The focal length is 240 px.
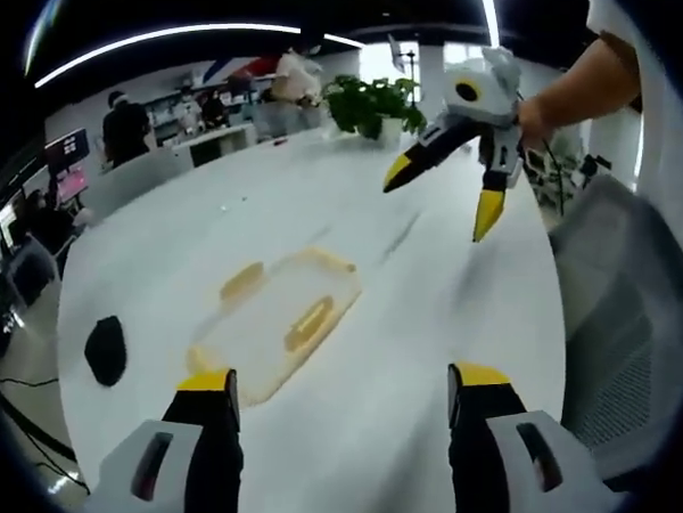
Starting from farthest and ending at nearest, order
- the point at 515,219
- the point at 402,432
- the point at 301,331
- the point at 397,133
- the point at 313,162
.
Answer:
the point at 397,133
the point at 313,162
the point at 515,219
the point at 301,331
the point at 402,432

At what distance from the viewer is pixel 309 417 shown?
0.151m

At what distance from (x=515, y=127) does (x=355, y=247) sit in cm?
25.0

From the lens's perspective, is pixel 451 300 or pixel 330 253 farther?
pixel 330 253

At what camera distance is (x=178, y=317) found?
22.7 cm

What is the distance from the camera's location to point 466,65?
6.22 inches

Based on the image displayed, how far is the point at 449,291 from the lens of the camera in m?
0.247

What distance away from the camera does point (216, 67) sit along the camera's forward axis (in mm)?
3459

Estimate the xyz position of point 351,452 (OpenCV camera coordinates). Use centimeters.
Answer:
(0.6, 13.7, 12.8)

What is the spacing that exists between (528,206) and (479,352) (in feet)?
1.404

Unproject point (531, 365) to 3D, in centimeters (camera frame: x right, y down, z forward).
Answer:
(17.9, 10.3, 15.8)

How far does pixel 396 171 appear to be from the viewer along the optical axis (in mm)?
245

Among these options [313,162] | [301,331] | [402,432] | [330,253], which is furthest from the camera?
[313,162]

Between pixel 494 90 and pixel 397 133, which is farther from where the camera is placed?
pixel 397 133

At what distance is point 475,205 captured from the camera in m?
0.414

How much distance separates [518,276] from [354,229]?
24.5cm

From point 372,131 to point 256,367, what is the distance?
81.1cm

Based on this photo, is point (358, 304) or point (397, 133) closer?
point (358, 304)

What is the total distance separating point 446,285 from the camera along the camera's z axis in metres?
0.254

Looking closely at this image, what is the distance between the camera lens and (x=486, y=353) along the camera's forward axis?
0.180 m

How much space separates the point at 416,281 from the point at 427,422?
15.7cm

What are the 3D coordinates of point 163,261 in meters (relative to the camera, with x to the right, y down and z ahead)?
(-0.290, 0.008, 0.316)

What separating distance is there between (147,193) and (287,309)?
89.3 centimetres
